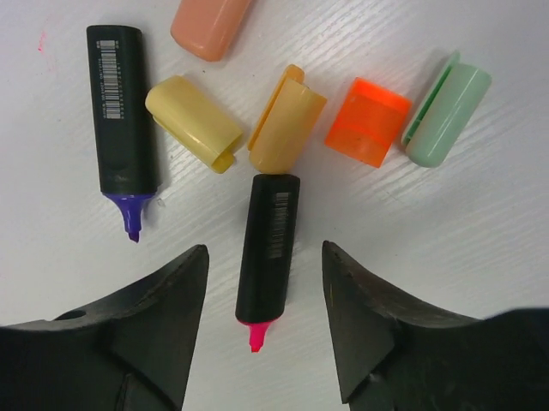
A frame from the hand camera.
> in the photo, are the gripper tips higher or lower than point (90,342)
higher
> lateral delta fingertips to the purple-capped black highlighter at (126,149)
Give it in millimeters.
left by 63 mm
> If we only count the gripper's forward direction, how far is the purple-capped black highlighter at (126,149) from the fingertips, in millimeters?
38 mm
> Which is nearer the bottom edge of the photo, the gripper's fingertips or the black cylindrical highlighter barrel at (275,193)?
the gripper's fingertips
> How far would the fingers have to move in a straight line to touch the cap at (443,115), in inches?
3.6 in
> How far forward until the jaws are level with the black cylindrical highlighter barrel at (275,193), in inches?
0.9 in
